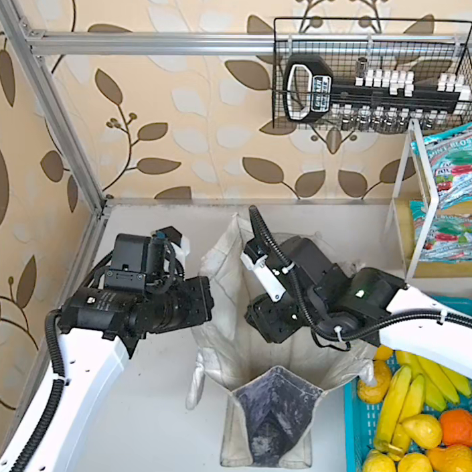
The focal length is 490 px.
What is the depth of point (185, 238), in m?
0.738
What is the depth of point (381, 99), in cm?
84.4
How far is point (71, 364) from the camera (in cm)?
48.3
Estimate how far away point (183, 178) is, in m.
1.203
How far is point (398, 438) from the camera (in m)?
0.835
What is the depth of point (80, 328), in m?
0.506
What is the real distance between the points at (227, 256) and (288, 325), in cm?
17.3
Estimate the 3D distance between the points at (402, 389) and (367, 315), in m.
0.389
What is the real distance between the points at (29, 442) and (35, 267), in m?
0.680
